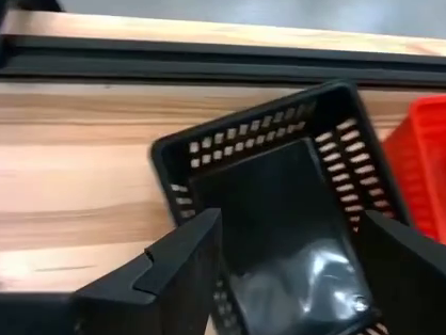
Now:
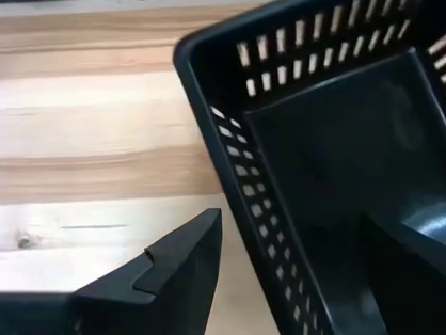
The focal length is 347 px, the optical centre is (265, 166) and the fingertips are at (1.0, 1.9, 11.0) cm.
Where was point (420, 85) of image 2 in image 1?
[312, 161]
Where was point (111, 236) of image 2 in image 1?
[76, 276]
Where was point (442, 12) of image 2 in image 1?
[323, 119]
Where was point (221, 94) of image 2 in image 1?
[175, 170]
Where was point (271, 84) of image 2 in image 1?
[210, 160]
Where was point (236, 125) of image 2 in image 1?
[185, 190]
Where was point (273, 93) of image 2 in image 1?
[211, 165]
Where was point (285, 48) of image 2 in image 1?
[220, 141]
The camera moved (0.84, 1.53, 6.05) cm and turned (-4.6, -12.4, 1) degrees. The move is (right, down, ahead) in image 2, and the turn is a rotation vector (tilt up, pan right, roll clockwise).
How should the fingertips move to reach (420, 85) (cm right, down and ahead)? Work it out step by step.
Same point in image 1: (312, 161)
Lens distortion: small
With the camera's turn undone = (312, 161) rotated by (4.6, 12.4, -1) degrees = (392, 130)
Parallax in y = 130 - 85 = 45 px
Pixels from centre = 130 - 166 = -36 px
Depth = (focal length * move down - pixels from centre * move ahead) / parallax = (347 * 1.53 - (-36) * 6.05) / 45 = (530.91 - (-217.8)) / 45 = 748.71 / 45 = 16.6 cm
Right of the camera = (x - centre x) * depth / focal length = (420 - 265) * 16.6 / 347 = 7.4 cm
Down from the camera = (y - centre y) * depth / focal length = (85 - 166) * 16.6 / 347 = -3.9 cm
From the fingertips = (right, down, depth) - fingertips = (7.4, -3.9, 16.6) - (1.0, 1.9, 11.0) = (6.4, -5.8, 5.6) cm
Between the fingers? no
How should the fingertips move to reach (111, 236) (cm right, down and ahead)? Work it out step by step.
Same point in image 1: (76, 276)
Lens distortion: small
With the camera's turn undone = (76, 276) rotated by (4.6, 12.4, -1) degrees = (169, 240)
Parallax in x = 169 - 111 = 58 px
Pixels from centre = 169 - 265 = -96 px
Depth = (focal length * move right - pixels from centre * move ahead) / parallax = (347 * 0.84 - (-96) * 6.05) / 58 = (291.48 - (-580.8)) / 58 = 872.28 / 58 = 15.0 cm
Right of the camera = (x - centre x) * depth / focal length = (111 - 265) * 15.0 / 347 = -6.7 cm
Down from the camera = (y - centre y) * depth / focal length = (236 - 166) * 15.0 / 347 = 3.0 cm
From the fingertips = (right, down, depth) - fingertips = (-6.7, 3.0, 15.0) - (1.0, 1.9, 11.0) = (-7.7, 1.1, 4.0) cm
Between the fingers? no
